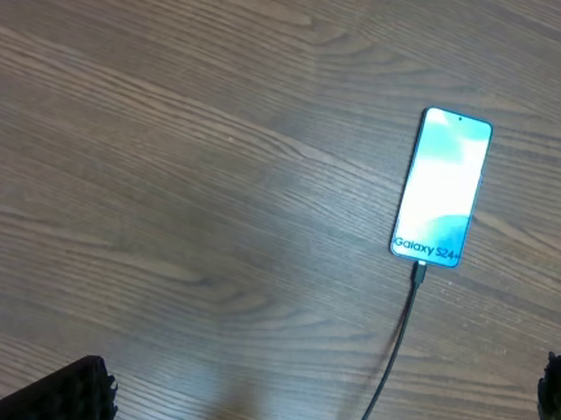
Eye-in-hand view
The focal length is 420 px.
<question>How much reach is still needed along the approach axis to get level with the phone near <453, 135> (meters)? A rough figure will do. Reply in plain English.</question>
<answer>The forward offset of the phone near <453, 135> from the gripper's fingertips along the gripper's axis is 0.36 meters.</answer>
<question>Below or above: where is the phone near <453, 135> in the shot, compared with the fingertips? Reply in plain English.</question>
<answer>The phone near <453, 135> appears above the fingertips in the shot.</answer>
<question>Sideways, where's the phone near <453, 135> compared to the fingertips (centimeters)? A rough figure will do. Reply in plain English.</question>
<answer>Centering the tool tip on the phone near <453, 135> calls for a sideways translation of 14 centimeters to the right.</answer>
